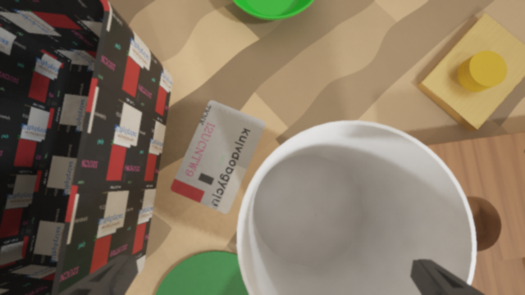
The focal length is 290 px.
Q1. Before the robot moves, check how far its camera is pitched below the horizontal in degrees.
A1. 83 degrees.

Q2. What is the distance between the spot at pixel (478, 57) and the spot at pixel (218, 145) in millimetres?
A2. 226mm.

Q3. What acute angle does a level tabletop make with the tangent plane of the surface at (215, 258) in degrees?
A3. 0 degrees.

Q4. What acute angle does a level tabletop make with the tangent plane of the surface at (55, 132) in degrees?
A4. 0 degrees.

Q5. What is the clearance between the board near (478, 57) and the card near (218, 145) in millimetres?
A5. 139mm.

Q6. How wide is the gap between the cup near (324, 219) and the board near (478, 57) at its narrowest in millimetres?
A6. 99mm.

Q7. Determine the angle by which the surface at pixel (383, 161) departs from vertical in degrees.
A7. 0 degrees.

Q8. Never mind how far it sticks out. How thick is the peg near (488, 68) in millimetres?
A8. 31mm.

